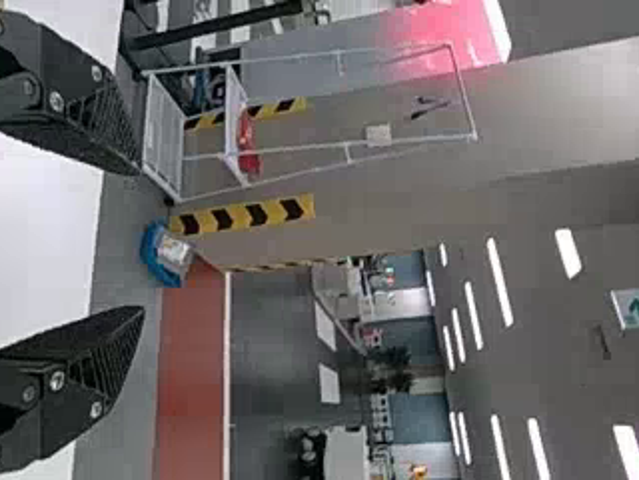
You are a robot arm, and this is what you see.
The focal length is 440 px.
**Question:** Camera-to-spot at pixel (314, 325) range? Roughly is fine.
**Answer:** 6.4 m

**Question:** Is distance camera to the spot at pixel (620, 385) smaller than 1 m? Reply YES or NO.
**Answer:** NO

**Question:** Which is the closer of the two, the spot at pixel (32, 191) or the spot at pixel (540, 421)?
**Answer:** the spot at pixel (32, 191)

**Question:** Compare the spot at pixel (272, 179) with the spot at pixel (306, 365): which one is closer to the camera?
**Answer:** the spot at pixel (272, 179)

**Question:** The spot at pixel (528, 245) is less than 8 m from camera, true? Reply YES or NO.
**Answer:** YES

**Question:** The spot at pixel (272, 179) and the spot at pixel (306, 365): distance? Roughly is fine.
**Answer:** 3.8 m

